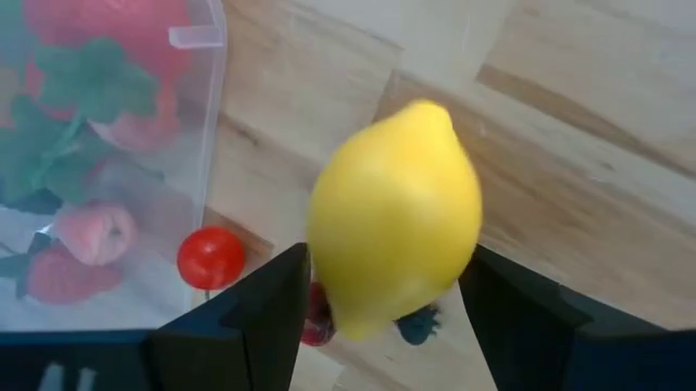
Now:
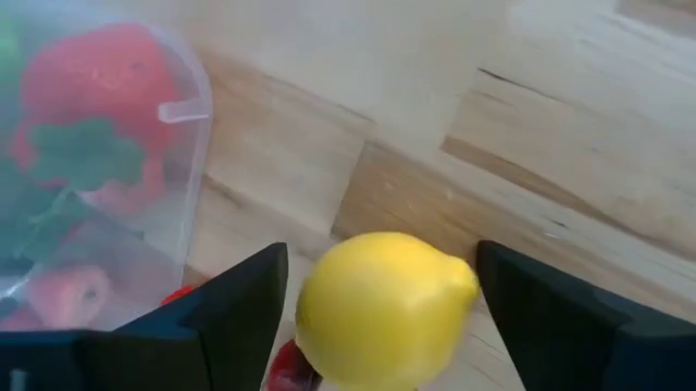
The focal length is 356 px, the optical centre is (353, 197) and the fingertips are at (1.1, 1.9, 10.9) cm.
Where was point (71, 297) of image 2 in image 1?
[98, 234]
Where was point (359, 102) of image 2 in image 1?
[387, 28]
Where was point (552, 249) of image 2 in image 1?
[595, 193]
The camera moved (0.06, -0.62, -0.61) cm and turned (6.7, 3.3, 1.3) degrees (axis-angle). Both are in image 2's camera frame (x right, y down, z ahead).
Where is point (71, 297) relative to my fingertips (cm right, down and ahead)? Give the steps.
Same point in image 1: (98, 234)
Lens distortion: small, but the point shifts too little to triangulate reliably
Depth ≈ 17.4 cm
Right of the camera ≈ -14.0 cm
Down from the camera ≈ 4.9 cm
Offset = (right, down, depth) - fingertips = (-14.0, 4.9, 17.4) - (1.1, 1.9, 10.9) = (-15.1, 3.0, 6.5) cm
Between the fingers? no
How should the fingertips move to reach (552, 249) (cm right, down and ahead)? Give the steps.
Same point in image 1: (595, 193)
Lens distortion: small
With the camera's turn undone = (595, 193) rotated by (-6.7, -3.3, -1.3) degrees = (567, 229)
Disparity in y = 229 - 249 = -20 px
Pixels from centre = 229 - 197 = 32 px
Depth = (focal length · move down - pixels from centre · move ahead) / disparity = (356 · (-0.62) - 32 · (-0.61)) / (-20) = (-220.72 - (-19.52)) / (-20) = -201.2 / (-20) = 10.1 cm
Right of the camera = (x - centre x) · depth / focal length = (552 - 353) · 10.1 / 356 = 5.6 cm
Down from the camera = (y - centre y) · depth / focal length = (249 - 197) · 10.1 / 356 = 1.5 cm
Offset = (right, down, depth) - fingertips = (5.6, 1.5, 10.1) - (1.1, 1.9, 10.9) = (4.5, -0.4, -0.8) cm
Between the fingers? maybe
